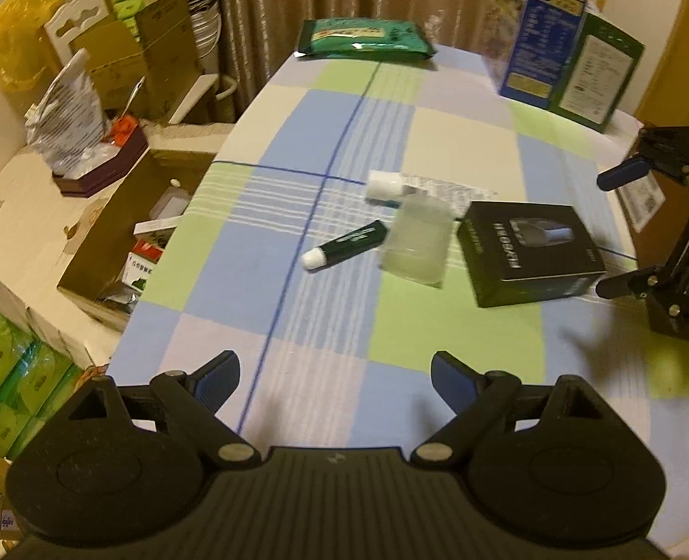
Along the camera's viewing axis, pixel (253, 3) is 41.7 in out.
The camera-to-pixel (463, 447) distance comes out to 2.4 in.
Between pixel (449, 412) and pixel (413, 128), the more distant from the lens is pixel (413, 128).
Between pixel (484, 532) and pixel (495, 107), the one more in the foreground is pixel (484, 532).
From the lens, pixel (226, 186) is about 12.4 in away.
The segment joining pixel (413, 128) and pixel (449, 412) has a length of 12.6 in.
